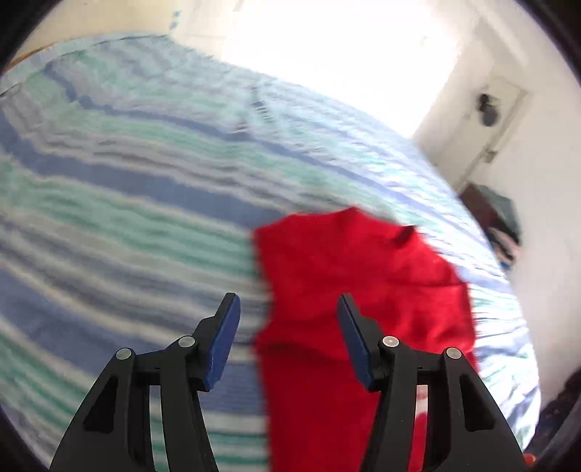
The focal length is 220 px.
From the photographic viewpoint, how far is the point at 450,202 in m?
0.76

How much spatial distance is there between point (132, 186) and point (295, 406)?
0.30m

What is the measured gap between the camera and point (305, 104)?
0.81 meters

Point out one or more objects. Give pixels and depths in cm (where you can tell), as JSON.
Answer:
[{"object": "white door", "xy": [471, 143]}, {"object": "striped bedspread", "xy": [127, 189], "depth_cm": 22.7}]

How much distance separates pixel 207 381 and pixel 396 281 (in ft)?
0.98

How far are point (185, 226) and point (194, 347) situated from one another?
19.1 cm

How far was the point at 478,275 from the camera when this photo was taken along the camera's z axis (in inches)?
17.43

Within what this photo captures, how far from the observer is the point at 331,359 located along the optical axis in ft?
0.62

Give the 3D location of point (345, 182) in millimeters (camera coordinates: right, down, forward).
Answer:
(120, -119, 442)

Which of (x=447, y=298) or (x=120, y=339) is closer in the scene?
(x=120, y=339)

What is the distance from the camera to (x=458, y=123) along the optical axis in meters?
1.86

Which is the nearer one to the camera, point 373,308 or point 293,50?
point 373,308

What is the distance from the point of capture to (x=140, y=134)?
0.30 m

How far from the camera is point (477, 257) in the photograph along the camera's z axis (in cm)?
51.8

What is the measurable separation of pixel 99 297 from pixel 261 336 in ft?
0.52

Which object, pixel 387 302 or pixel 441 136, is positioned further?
pixel 441 136

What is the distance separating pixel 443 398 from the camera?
0.05 m

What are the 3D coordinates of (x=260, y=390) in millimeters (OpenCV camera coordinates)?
(-22, 120, 149)
